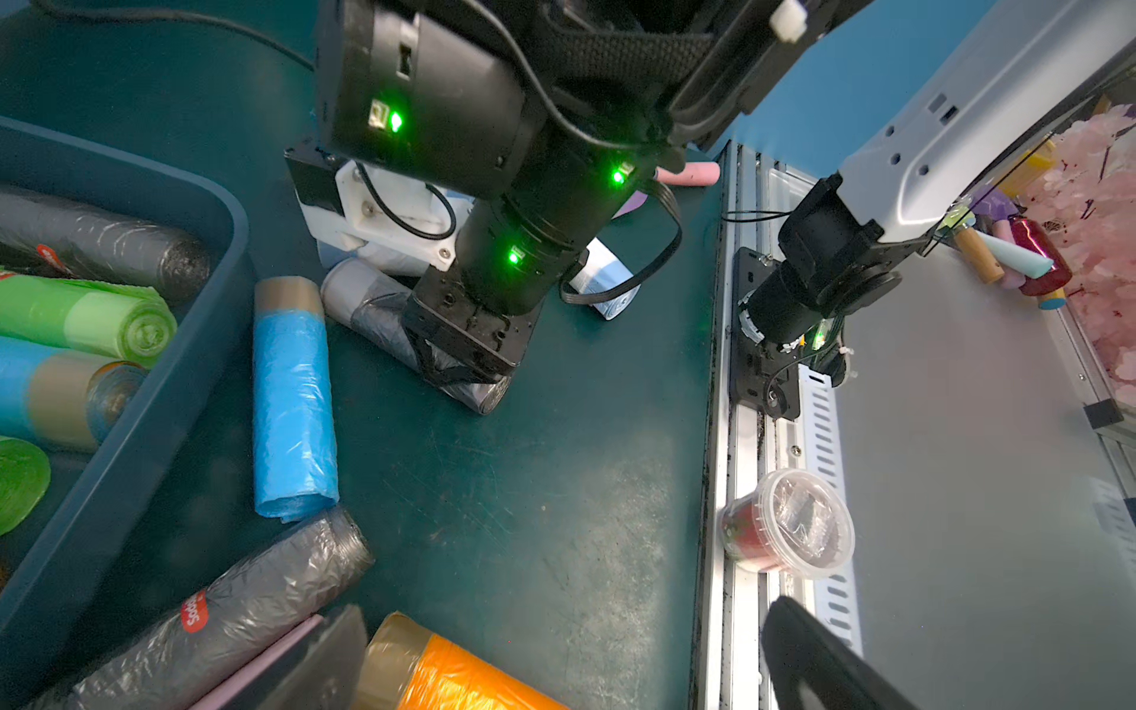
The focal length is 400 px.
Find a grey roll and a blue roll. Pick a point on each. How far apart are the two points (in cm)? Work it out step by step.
Grey roll: at (112, 247), depth ≈ 24.5 cm
Blue roll: at (293, 427), depth ≈ 23.4 cm
Difference in the image plane ≈ 15.8 cm
Depth difference = 24.5 - 23.4 = 1.1 cm
Total distance = √(difference in the image plane² + depth difference²) = √(15.8² + 1.1²) = 15.8 cm
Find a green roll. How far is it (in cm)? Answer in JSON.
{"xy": [92, 316], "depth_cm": 22.5}
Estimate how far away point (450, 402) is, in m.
0.305
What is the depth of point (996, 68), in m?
0.222
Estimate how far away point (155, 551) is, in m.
0.225
